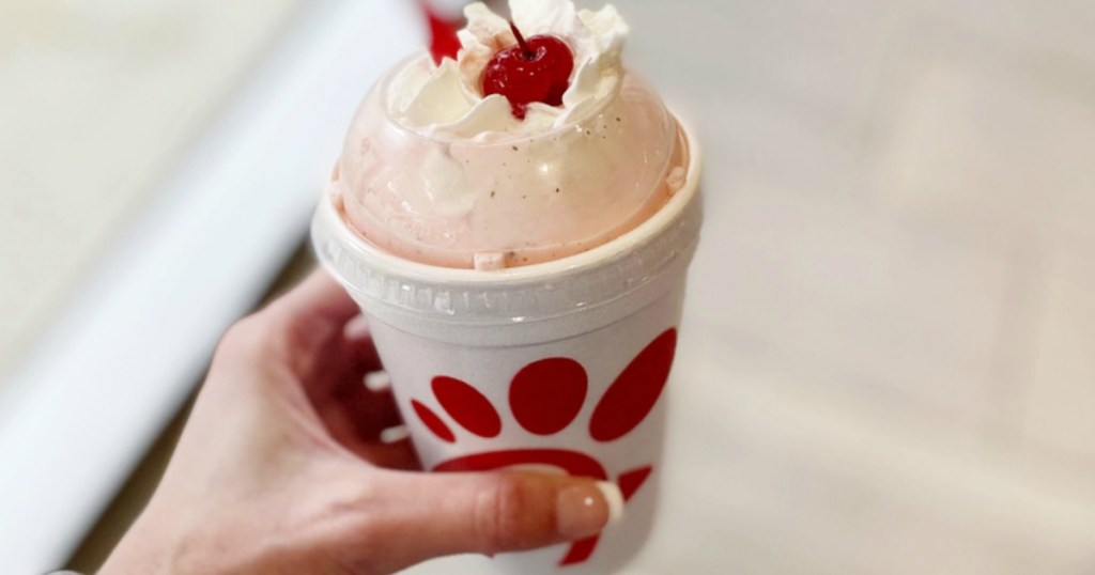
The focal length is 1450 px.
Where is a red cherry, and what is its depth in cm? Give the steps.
Location: (530, 72)
Edge pixels: (483, 88), (573, 57)
Apparent span = √((573 − 483)² + (88 − 57)²) = 95 px
True span ≈ 2.1 cm
Depth = focal length × true span / apparent span = 1450 × 2.1 / 95 = 32.1 cm
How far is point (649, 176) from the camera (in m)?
0.322
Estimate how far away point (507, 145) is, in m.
0.311
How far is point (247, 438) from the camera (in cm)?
36.8
